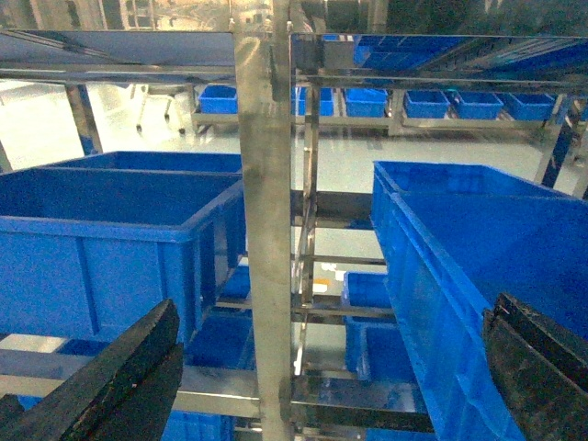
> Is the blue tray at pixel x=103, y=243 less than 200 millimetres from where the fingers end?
No.
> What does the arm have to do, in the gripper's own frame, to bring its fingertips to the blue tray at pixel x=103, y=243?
Left: 239 millimetres; down: 166 millimetres; forward: 292 millimetres.
